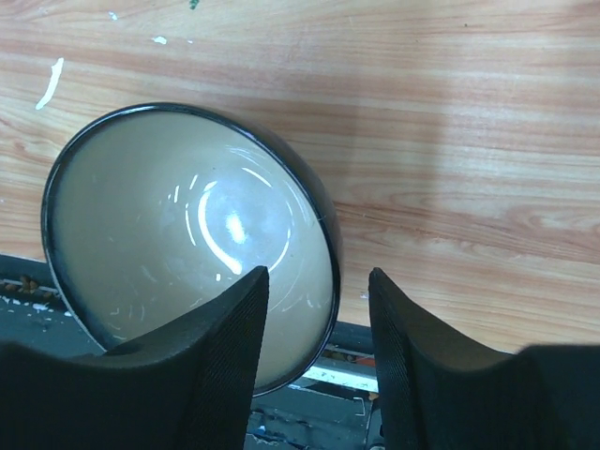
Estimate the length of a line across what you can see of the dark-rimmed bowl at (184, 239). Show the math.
True size ≈ 12.0 cm
Edges: (43, 195), (342, 286)
Size in pixels = sqrt((342 - 43)^2 + (286 - 195)^2) = 313 px
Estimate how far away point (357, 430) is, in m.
0.249
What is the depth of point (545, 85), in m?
0.168
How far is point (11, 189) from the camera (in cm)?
24.1
